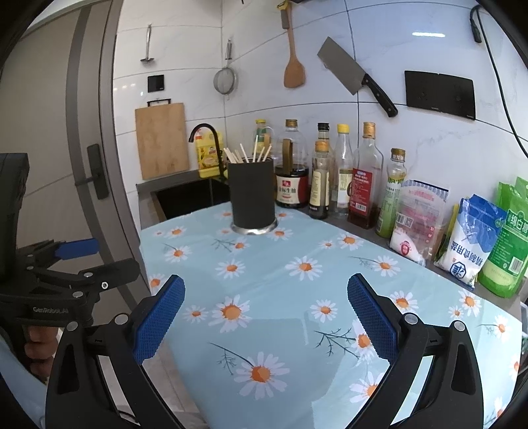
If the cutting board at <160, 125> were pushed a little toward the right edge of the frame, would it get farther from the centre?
no

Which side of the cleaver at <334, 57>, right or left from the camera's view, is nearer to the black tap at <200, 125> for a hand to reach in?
left

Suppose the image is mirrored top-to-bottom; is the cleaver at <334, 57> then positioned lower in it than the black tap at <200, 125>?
yes

